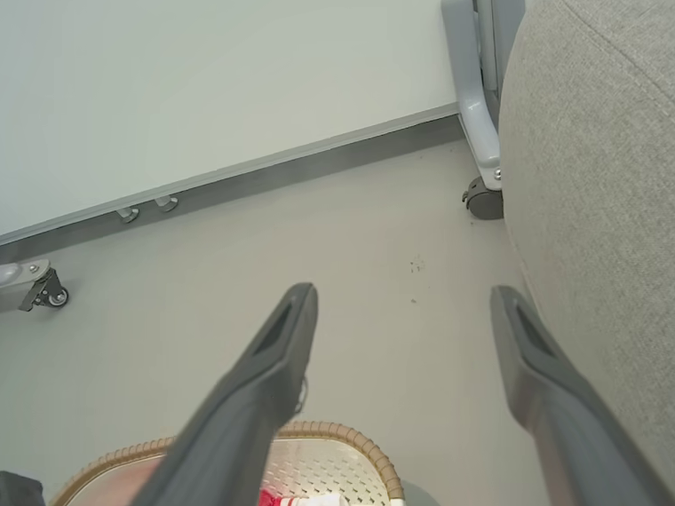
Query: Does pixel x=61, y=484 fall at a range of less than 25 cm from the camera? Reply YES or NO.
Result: NO
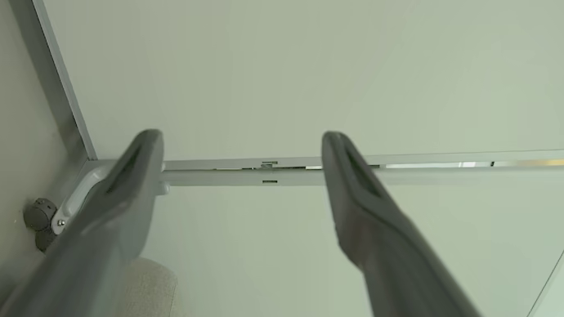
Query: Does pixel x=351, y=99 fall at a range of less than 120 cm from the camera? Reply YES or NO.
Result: YES
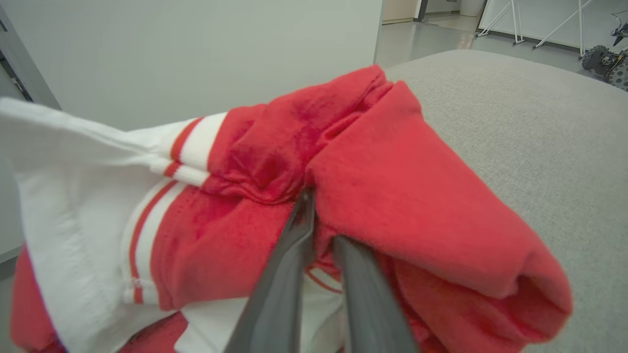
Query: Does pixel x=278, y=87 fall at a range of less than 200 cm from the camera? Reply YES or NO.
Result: YES
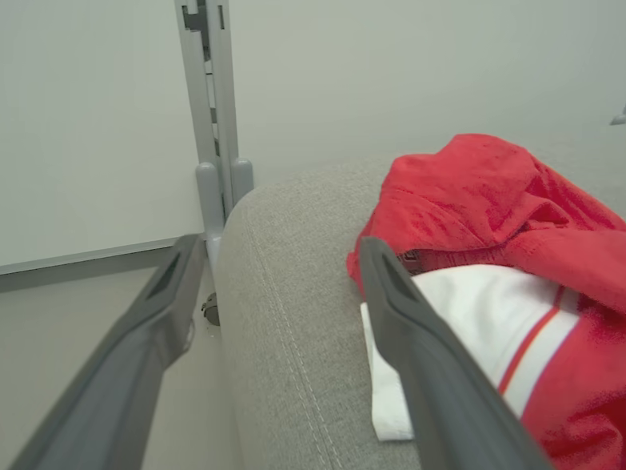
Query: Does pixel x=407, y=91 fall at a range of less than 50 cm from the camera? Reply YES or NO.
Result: NO
